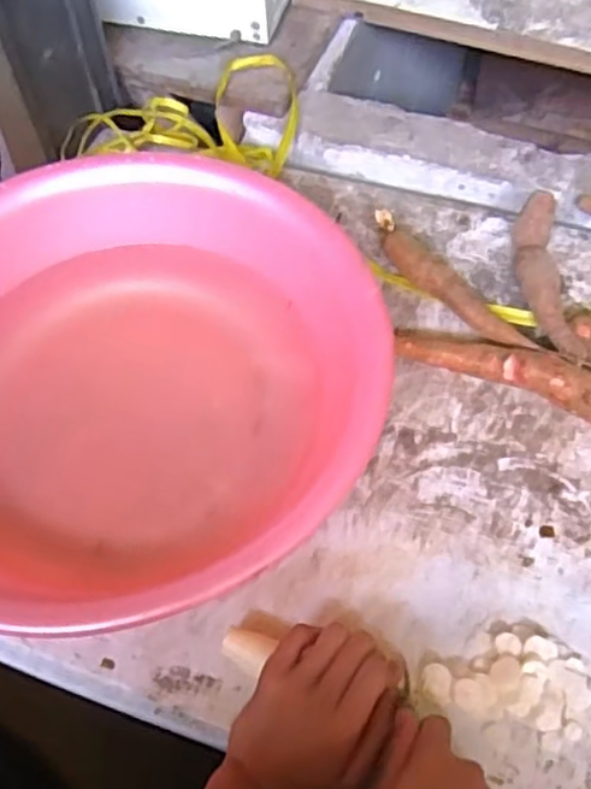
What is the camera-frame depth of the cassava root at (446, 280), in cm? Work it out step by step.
Edges: (376, 210), (529, 348)
True size parallel to the image plane ≈ 19.1 cm
Apparent size = sqrt((529 - 376)^2 + (348 - 210)^2) = 206 px
Focal length ≈ 780 px
Distance from the camera = focal length * true size / apparent size = 780 * 19.1 / 206 = 72.3 cm
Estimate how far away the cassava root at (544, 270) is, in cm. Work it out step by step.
Edges: (536, 192), (570, 358)
True size parallel to the image plane ≈ 15.6 cm
Apparent size = sqrt((570 - 536)^2 + (358 - 192)^2) = 169 px
Distance from the camera = focal length * true size / apparent size = 780 * 15.6 / 169 = 72.0 cm
